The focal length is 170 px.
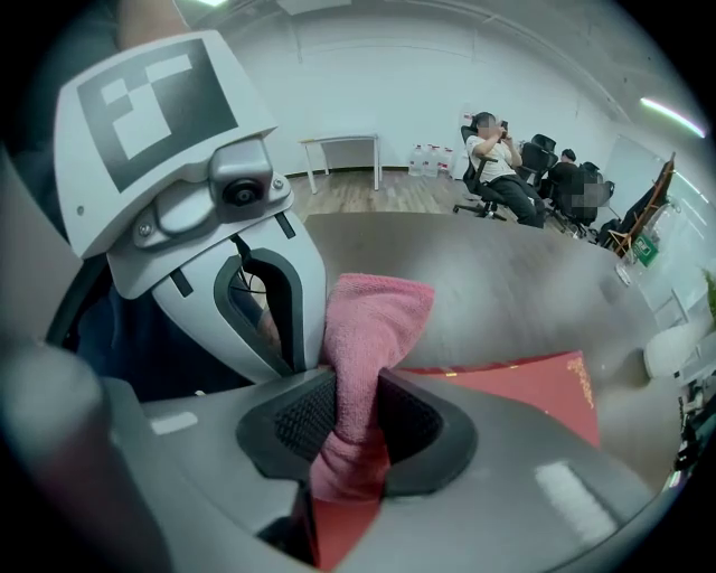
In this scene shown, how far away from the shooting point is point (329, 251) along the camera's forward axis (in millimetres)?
269

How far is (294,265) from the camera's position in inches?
3.70

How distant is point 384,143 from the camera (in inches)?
85.59

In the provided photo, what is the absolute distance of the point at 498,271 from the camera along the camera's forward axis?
0.724 ft

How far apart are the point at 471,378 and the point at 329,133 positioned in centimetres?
326.0

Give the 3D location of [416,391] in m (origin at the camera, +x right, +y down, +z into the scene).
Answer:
(0.028, 0.049, 0.070)

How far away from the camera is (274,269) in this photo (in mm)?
89

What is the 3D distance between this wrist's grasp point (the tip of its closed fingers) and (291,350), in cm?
3.9

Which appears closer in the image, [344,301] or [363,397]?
[363,397]

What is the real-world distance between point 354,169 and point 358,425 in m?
3.237

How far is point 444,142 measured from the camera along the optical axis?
6.519ft

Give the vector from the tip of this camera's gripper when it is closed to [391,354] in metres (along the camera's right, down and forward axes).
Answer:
(0.029, -0.008, 0.002)

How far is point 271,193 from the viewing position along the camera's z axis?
0.073 m

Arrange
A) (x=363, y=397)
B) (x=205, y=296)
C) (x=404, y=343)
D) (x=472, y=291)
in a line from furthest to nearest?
1. (x=472, y=291)
2. (x=404, y=343)
3. (x=363, y=397)
4. (x=205, y=296)

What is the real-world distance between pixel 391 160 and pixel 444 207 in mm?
1405

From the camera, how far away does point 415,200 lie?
183.8cm

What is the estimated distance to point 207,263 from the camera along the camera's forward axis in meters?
0.065

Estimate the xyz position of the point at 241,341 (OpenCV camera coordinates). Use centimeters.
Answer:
(-6.1, 2.8, 7.6)

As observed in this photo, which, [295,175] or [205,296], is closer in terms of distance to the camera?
[205,296]

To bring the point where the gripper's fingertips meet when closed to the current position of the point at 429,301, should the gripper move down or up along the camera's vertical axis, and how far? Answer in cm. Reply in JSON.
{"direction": "up", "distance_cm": 4.3}

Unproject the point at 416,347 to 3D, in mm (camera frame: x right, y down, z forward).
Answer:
(61, 63, 167)

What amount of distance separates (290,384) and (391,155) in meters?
3.187

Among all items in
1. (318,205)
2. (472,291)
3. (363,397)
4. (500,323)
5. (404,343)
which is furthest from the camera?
(318,205)

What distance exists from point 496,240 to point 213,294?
40.3 cm

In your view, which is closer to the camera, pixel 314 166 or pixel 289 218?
pixel 289 218

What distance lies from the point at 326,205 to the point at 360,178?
3.237 feet

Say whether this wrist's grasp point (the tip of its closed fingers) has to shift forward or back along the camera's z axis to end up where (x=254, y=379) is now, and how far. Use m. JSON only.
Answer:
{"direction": "back", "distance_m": 0.027}
